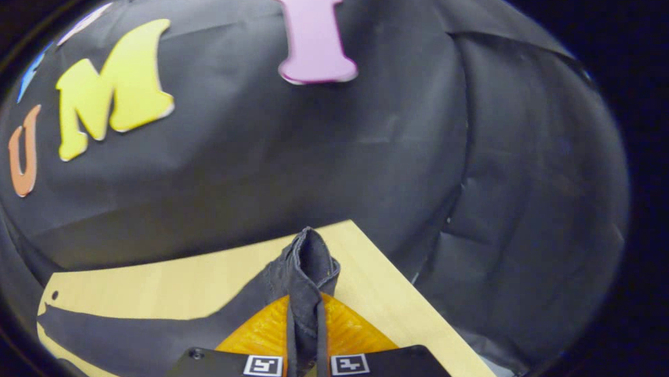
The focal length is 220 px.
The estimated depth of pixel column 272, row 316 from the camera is 0.10 m.
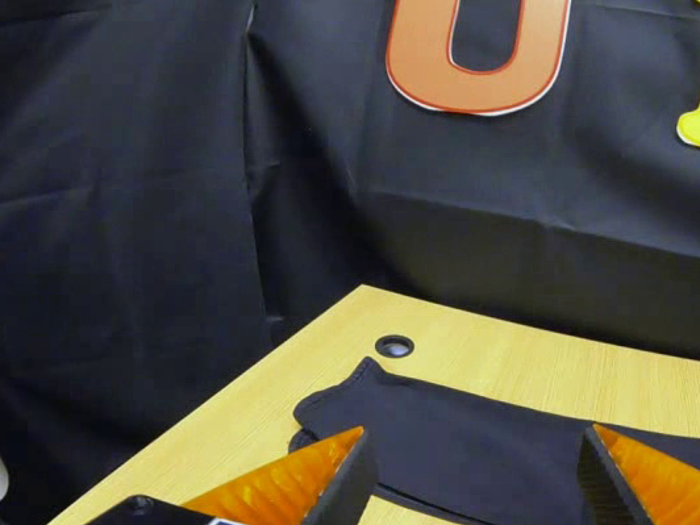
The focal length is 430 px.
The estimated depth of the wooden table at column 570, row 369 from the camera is 0.48 m.
